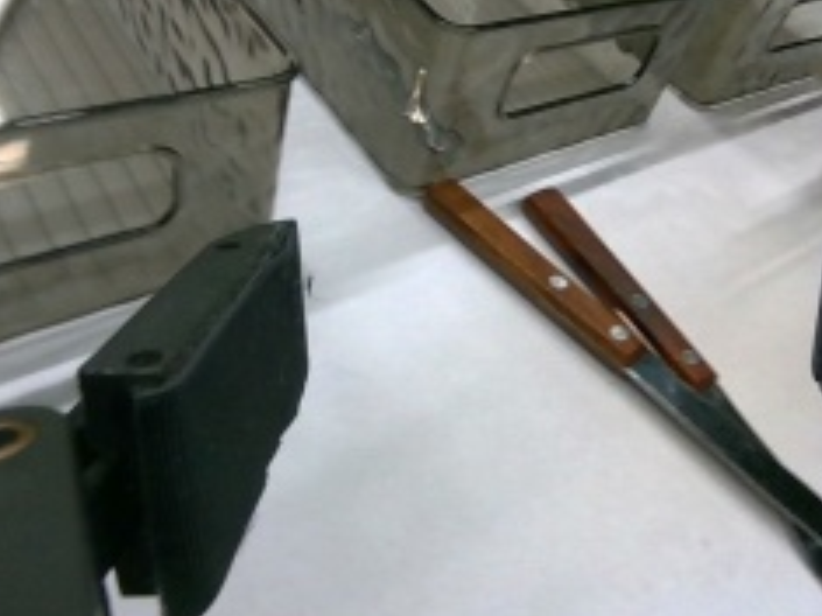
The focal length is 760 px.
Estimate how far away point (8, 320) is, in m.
0.197
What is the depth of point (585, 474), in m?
0.229
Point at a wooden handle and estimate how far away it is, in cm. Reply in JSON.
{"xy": [550, 211], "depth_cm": 29.3}
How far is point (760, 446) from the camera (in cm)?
24.6
